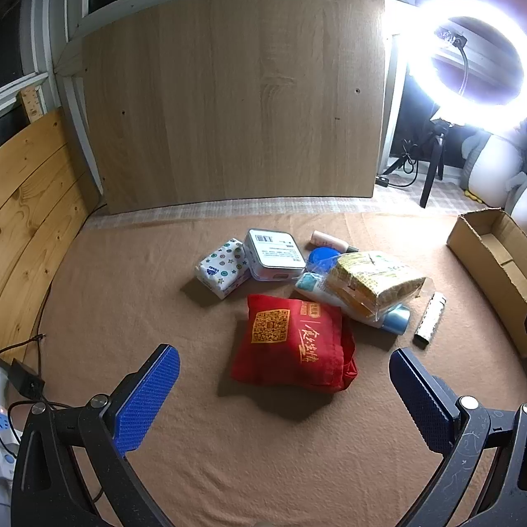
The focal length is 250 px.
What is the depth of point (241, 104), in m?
0.35
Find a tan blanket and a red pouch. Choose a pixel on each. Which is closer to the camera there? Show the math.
Tan blanket: at (227, 453), depth ≈ 20.2 cm
Red pouch: at (296, 341), depth ≈ 23.3 cm
Depths: 20.2 < 23.3
Closer: tan blanket
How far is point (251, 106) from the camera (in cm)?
35.2
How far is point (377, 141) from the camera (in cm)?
39.6
